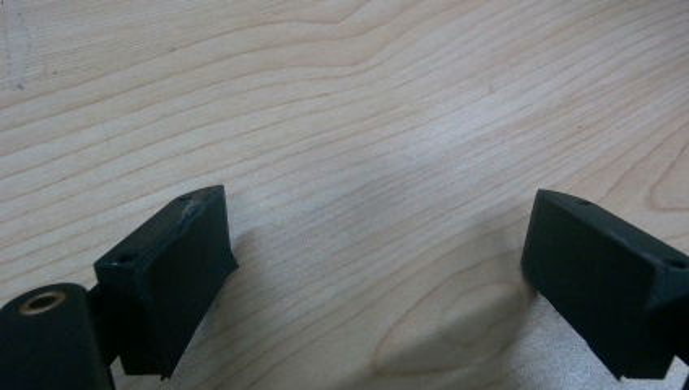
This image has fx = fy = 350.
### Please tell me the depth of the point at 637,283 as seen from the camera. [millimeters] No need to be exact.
60 mm

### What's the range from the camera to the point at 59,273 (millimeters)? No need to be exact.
100 mm

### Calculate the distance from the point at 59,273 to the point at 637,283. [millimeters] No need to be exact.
138 mm

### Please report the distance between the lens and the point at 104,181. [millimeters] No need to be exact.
113 mm

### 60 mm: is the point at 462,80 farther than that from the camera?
Yes

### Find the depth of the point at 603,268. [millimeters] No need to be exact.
67 mm

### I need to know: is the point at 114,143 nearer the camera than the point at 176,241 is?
No

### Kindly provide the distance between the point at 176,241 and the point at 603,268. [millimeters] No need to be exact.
82 mm

